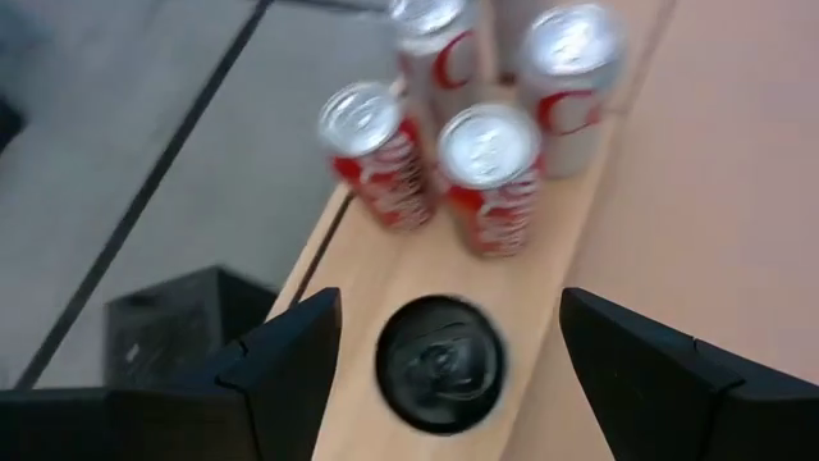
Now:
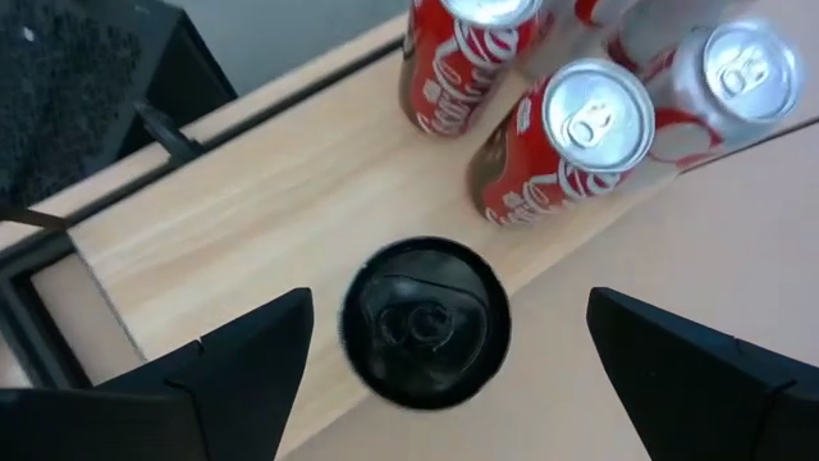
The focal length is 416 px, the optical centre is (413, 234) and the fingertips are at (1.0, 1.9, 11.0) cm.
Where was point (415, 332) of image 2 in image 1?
[432, 373]
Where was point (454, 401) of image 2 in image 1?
[487, 409]
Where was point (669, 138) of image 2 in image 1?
[560, 115]
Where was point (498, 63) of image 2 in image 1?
[407, 158]
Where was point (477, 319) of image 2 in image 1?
[471, 336]
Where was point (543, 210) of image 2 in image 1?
[514, 227]
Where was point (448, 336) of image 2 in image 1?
[456, 360]
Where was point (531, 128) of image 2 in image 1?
[450, 185]
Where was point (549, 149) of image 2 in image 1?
[468, 190]
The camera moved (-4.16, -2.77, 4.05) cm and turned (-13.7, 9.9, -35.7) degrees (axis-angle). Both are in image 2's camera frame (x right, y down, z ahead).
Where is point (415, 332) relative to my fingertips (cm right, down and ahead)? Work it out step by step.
In image 1: (432, 373)
Lens distortion: small
Without the rotation = (432, 373) rotated by (13.7, -9.9, 35.7) degrees = (312, 240)
Parallax in x = 312 - 415 = -103 px
Pixels from centre = 312 - 413 = -101 px
Depth = (focal length * move right - pixels from centre * move ahead) / parallax = (416 * (-4.16) - (-101) * 4.05) / (-103) = (-1730.56 - (-409.05)) / (-103) = -1321.51 / (-103) = 12.8 cm
Right of the camera = (x - centre x) * depth / focal length = (415 - 413) * 12.8 / 416 = 0.1 cm
Down from the camera = (y - centre y) * depth / focal length = (332 - 234) * 12.8 / 416 = 3.0 cm
Offset = (right, down, depth) - fingertips = (0.1, 3.0, 12.8) - (1.0, 1.9, 11.0) = (-0.9, 1.1, 1.8) cm
Is that point where the fingertips would close? maybe
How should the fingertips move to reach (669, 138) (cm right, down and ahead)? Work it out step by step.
In image 1: (560, 115)
Lens distortion: small
Without the rotation = (560, 115) rotated by (13.7, -9.9, 35.7) degrees = (566, 108)
Parallax in x = 566 - 669 = -103 px
Pixels from centre = 566 - 413 = 153 px
Depth = (focal length * move right - pixels from centre * move ahead) / parallax = (416 * (-4.16) - 153 * 4.05) / (-103) = (-1730.56 - 619.65) / (-103) = -2350.21 / (-103) = 22.8 cm
Right of the camera: about 14.3 cm
Down from the camera: about -5.3 cm
Offset = (right, down, depth) - fingertips = (14.3, -5.3, 22.8) - (1.0, 1.9, 11.0) = (13.3, -7.2, 11.8) cm
Is that point where the fingertips would close? no
